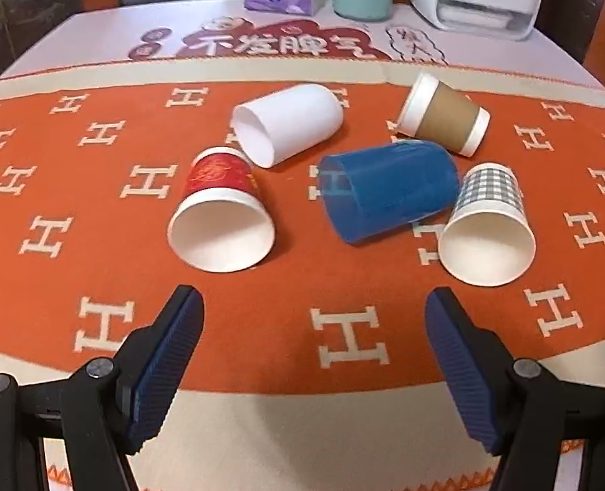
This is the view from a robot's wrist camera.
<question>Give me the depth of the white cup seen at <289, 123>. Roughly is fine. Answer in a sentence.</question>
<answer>The white cup seen at <289, 123> is at a depth of 33 cm.</answer>
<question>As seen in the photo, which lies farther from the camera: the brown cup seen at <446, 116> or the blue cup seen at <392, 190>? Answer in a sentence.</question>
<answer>From the camera's viewpoint, the farther of the brown cup seen at <446, 116> and the blue cup seen at <392, 190> is the brown cup.</answer>
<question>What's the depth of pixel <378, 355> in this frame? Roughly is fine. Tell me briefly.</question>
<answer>From the lens, pixel <378, 355> is about 25 cm away.</answer>
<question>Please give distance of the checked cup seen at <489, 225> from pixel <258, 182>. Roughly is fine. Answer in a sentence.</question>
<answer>As the crow flies, the checked cup seen at <489, 225> to pixel <258, 182> is 20 cm.</answer>
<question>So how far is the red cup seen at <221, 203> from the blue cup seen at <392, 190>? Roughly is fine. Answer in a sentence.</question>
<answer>The blue cup seen at <392, 190> lies at a distance from the red cup seen at <221, 203> of about 12 cm.</answer>
